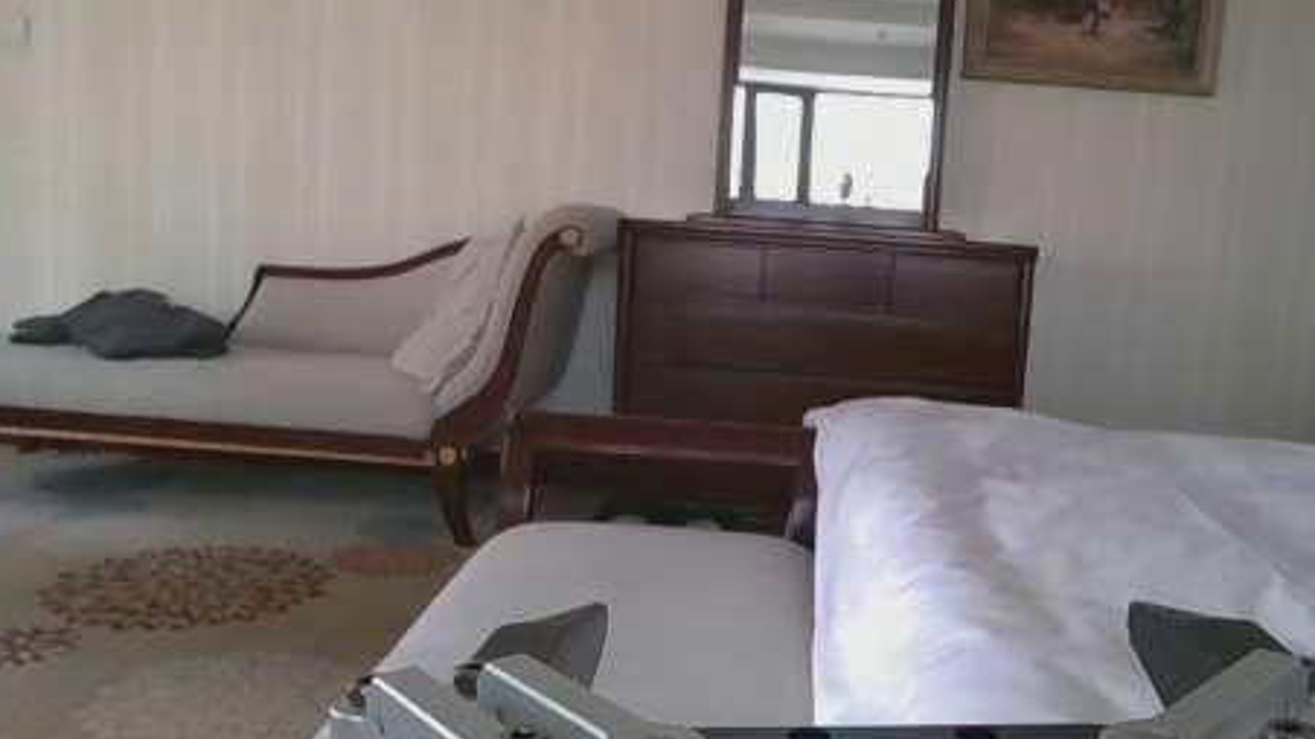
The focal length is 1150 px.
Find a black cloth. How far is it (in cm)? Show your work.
Location: (114, 321)
Edge pixels: (15, 327), (216, 321)
Size in the image = √((216 - 15)² + (327 - 321)²) = 201 px
Real size ≈ 56.5 cm
Distance = focal length · real size / size in the image = 1150 · 56.5 / 201 = 323.3 cm
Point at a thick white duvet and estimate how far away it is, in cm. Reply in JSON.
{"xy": [987, 539], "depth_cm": 107.9}
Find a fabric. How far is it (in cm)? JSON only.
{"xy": [257, 385], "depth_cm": 290.3}
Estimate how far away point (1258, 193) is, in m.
3.60
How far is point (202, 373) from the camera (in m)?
2.94
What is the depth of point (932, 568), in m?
0.98
